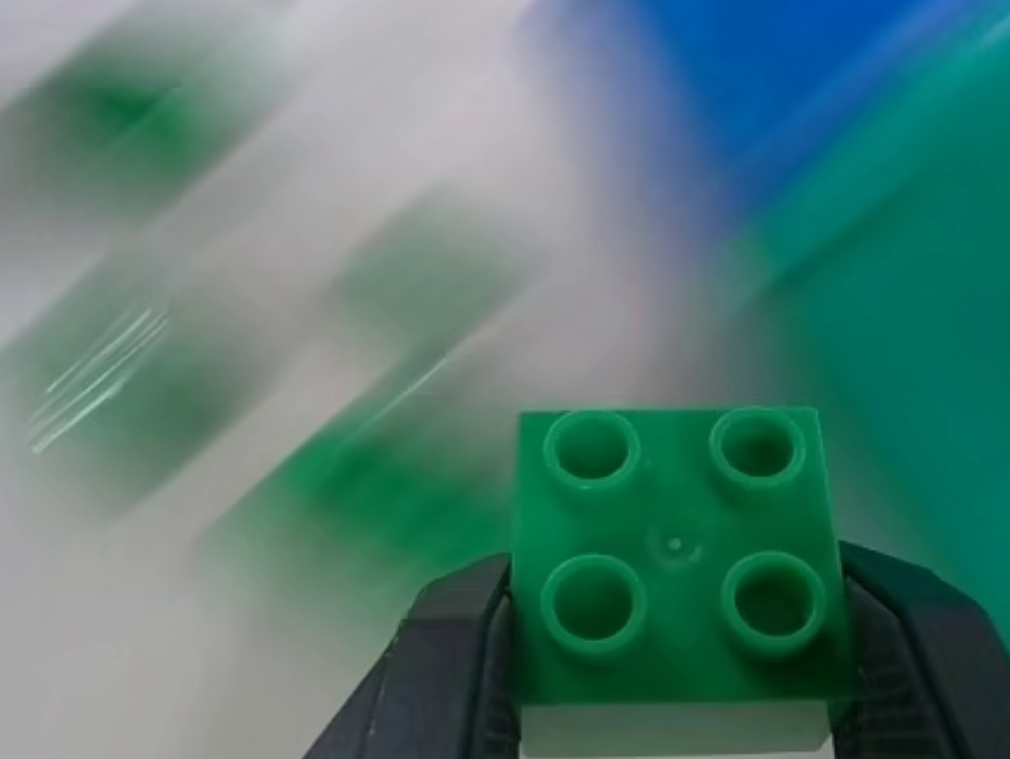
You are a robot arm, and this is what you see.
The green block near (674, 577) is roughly 3.0 centimetres across.
